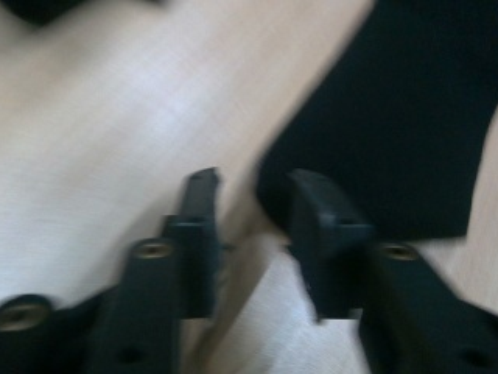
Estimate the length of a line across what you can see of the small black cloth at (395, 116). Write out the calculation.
True size: about 8.2 cm
Endpoints: (321, 84), (480, 152)
Apparent size = sqrt((480 - 321)^2 + (152 - 84)^2) = 173 px
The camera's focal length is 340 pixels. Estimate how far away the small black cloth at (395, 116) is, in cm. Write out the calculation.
Depth = focal length * true size / apparent size = 340 * 8.2 / 173 = 16.1 cm
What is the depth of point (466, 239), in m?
0.139
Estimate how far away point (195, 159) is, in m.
0.133
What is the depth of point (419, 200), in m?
0.133
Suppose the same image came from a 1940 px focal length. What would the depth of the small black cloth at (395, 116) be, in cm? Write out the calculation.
Depth = focal length * true size / apparent size = 1940 * 8.2 / 173 = 92.0 cm
